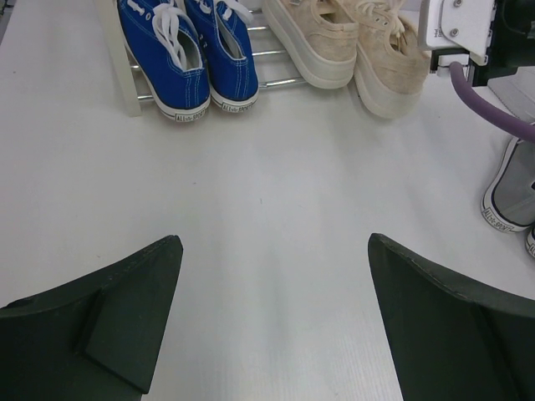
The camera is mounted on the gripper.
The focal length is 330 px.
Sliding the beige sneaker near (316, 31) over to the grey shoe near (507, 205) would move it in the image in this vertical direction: down.
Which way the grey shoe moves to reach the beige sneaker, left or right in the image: left.
